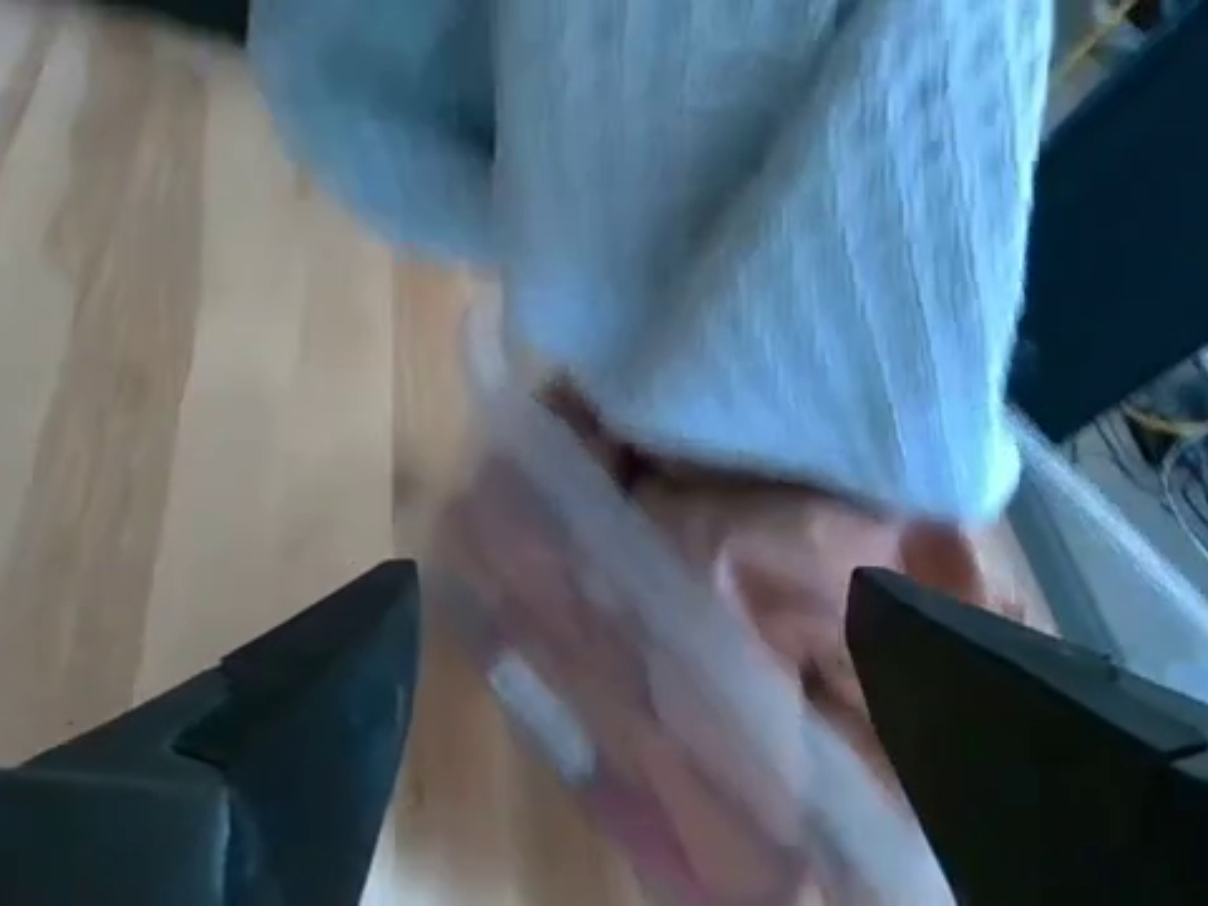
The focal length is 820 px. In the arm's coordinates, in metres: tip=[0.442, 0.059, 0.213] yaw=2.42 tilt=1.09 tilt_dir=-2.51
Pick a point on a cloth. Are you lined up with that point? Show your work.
Cloth: at (726, 174)
Spot straight below the gripper: (339, 902)
Gap right in the picture ≈ 0.011 m
Gap up in the picture ≈ 0.077 m
Picture right, in the arm's axes = (cos(yaw), sin(yaw)) = (cos(2.42), sin(2.42)) = (-0.751, 0.661)
Picture up, in the arm's axes = (-sin(yaw), cos(yaw)) = (-0.661, -0.751)
Move = gap right × picture right + gap up × picture up = 0.011 × (-0.751, 0.661) + 0.077 × (-0.661, -0.751) = (-0.059, -0.051) m
New position = tip + move = (0.442, 0.059) + (-0.059, -0.051) = (0.383, 0.008) m
Length of the move = √((-0.059)² + (-0.051)²) = 0.078 m
Lined up (within 0.02 m)? 0.078 ≥ 0.02, so no
